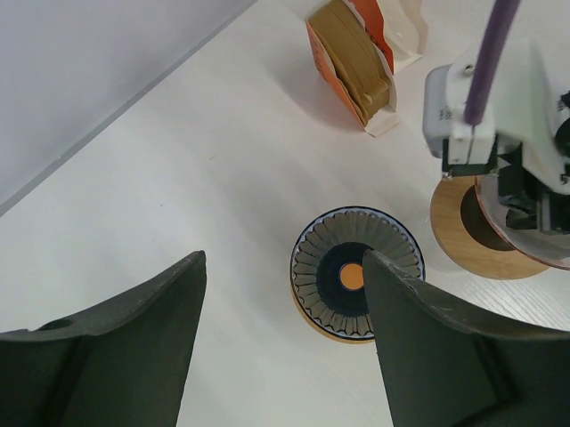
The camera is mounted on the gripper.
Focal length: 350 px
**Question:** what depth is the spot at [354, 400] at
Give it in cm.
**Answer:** 42.8

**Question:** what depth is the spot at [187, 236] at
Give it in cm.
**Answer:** 51.5

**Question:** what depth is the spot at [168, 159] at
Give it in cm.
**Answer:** 55.1

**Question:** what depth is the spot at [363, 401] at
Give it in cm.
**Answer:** 42.6

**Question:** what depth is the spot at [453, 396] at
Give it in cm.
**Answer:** 7.0

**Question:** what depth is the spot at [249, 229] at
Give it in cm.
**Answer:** 50.2

